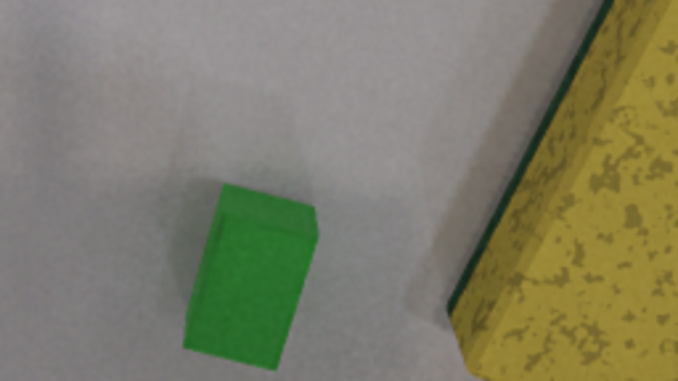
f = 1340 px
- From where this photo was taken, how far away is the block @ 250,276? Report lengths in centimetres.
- Around 30.0 cm.
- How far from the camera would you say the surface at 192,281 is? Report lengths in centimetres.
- Around 32.3 cm.
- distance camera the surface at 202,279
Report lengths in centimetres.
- Around 30.0 cm.
